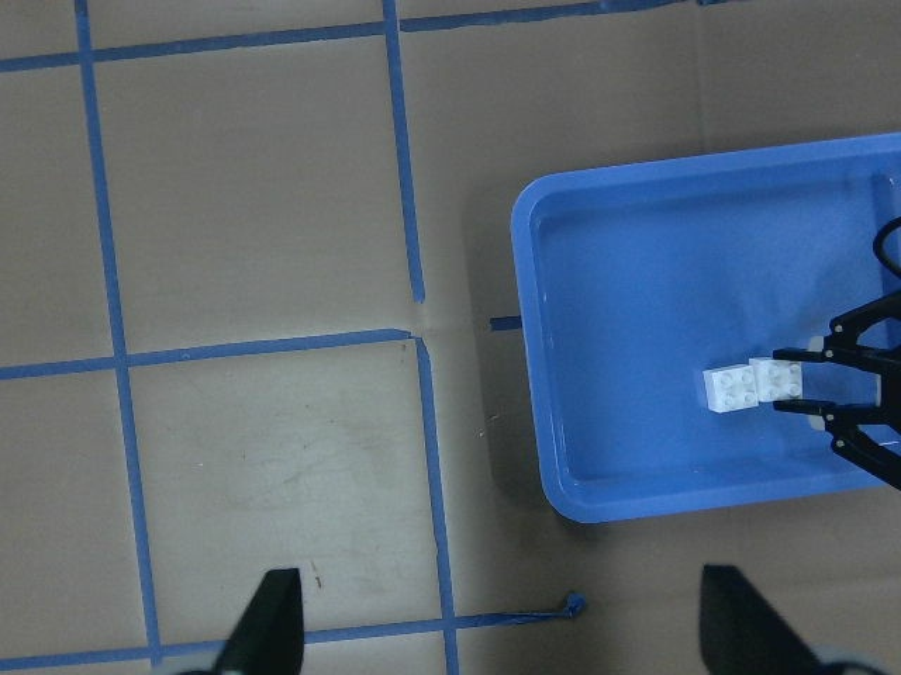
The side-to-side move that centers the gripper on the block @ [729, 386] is 198mm to the right.
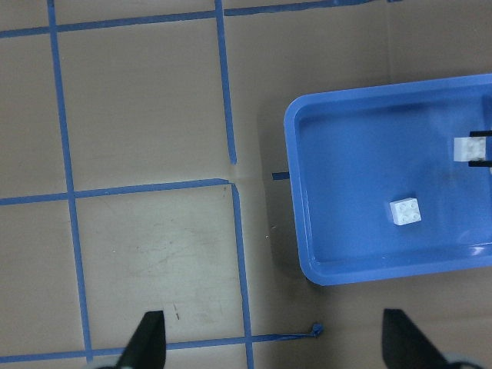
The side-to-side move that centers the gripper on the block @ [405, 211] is 208mm to the right.
